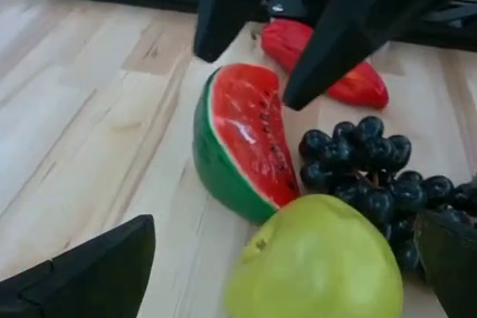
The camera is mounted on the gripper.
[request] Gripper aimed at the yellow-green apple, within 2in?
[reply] Yes.
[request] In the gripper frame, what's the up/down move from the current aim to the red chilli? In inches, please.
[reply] That's 0.8in up, gripper frame.
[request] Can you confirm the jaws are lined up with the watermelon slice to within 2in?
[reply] Yes.
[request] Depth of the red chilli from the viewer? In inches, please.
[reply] The depth is 11.2in.
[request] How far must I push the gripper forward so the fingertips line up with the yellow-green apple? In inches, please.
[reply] It's 0.5in.
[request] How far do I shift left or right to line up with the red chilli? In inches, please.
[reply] That's 2.8in to the right.
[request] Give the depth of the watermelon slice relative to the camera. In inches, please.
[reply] Maybe 8.8in.
